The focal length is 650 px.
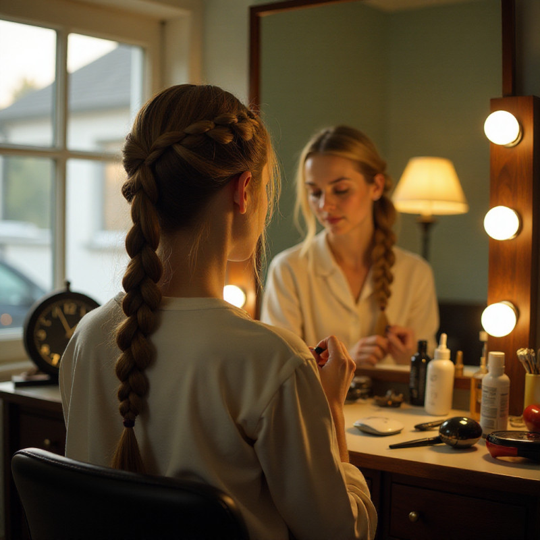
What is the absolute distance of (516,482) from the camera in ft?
3.72

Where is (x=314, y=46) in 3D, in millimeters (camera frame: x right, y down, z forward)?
(130, -657, 1918)

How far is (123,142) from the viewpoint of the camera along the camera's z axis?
96 cm

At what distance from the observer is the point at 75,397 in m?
0.92

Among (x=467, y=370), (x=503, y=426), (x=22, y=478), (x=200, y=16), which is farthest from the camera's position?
(x=200, y=16)

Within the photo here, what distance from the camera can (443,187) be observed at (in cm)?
168

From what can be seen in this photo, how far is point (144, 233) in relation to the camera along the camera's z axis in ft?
2.84

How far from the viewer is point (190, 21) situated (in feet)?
6.96

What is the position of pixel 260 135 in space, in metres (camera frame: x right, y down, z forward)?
(-0.01, -0.20, 0.97)

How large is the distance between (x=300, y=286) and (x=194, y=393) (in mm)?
1109

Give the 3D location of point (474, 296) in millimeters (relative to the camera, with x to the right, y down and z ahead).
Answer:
(514, 67, 1641)

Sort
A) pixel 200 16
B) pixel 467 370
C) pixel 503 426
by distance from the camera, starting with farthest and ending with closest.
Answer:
pixel 200 16 > pixel 467 370 > pixel 503 426

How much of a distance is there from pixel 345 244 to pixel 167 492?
1.23 metres

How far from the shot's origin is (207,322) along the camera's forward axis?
31.9 inches

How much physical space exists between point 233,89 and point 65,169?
59 cm

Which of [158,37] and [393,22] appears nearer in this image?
[393,22]

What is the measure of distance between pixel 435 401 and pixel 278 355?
2.93ft

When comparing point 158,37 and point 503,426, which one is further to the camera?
point 158,37

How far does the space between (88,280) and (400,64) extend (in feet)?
3.93

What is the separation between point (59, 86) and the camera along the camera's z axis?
80.1 inches

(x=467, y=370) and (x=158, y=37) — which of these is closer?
(x=467, y=370)

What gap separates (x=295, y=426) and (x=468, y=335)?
99 cm

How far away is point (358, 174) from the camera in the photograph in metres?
1.78
